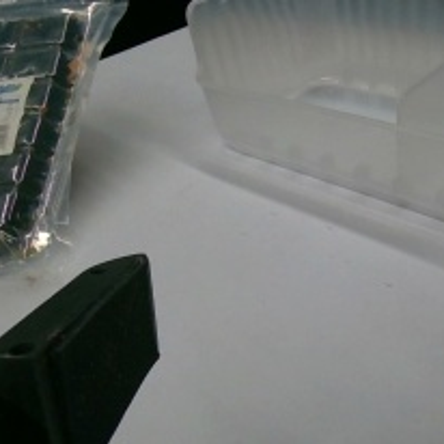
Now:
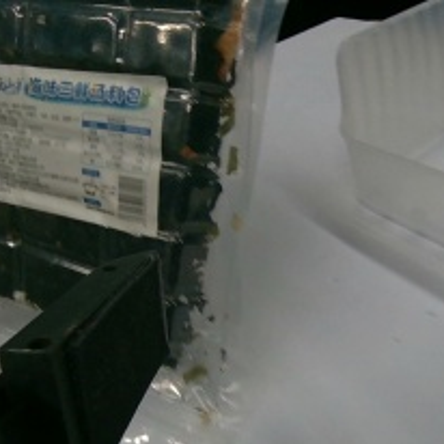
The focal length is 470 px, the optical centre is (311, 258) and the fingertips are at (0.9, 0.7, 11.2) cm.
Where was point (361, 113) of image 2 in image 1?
[216, 68]
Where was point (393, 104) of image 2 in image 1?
[246, 60]
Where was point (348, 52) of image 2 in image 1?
[198, 16]
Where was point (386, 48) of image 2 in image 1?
[234, 16]
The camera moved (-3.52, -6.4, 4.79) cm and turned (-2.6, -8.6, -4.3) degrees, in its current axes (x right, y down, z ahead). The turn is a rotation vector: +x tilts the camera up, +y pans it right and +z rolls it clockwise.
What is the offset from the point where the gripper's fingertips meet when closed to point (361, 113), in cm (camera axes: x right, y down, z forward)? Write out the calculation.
In image 1: (216, 68)
Lens distortion: small
Without the rotation = (216, 68) rotated by (2.6, 8.6, 4.3) degrees = (302, 42)
Shift in y = 42 - 113 = -71 px
Pixels from centre = 42 - 258 = -216 px
Depth = (focal length * move down - pixels from centre * move ahead) / shift = (470 * (-6.4) - (-216) * 4.79) / (-71) = (-3008 - (-1034.64)) / (-71) = -1973.36 / (-71) = 27.8 cm
Right of the camera = (x - centre x) * depth / focal length = (361 - 311) * 27.8 / 470 = 3.0 cm
Down from the camera = (y - centre y) * depth / focal length = (113 - 258) * 27.8 / 470 = -8.6 cm
Offset = (right, down, depth) - fingertips = (3.0, -8.6, 27.8) - (0.9, 0.7, 11.2) = (2.1, -9.3, 16.6) cm
Between the fingers? no
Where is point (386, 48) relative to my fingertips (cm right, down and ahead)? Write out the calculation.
In image 1: (234, 16)
Lens distortion: small
Without the rotation = (234, 16) rotated by (2.6, 8.6, 4.3) degrees = (323, -11)
Shift in x = 323 - 386 = -63 px
Pixels from centre = 323 - 311 = 12 px
Depth = (focal length * move right - pixels from centre * move ahead) / shift = (470 * (-3.52) - 12 * 4.79) / (-63) = (-1654.4 - 57.48) / (-63) = -1711.88 / (-63) = 27.2 cm
Right of the camera = (x - centre x) * depth / focal length = (386 - 311) * 27.2 / 470 = 4.3 cm
Down from the camera = (y - centre y) * depth / focal length = (48 - 258) * 27.2 / 470 = -12.2 cm
Offset = (right, down, depth) - fingertips = (4.3, -12.2, 27.2) - (0.9, 0.7, 11.2) = (3.4, -12.9, 16.0) cm
Between the fingers? no
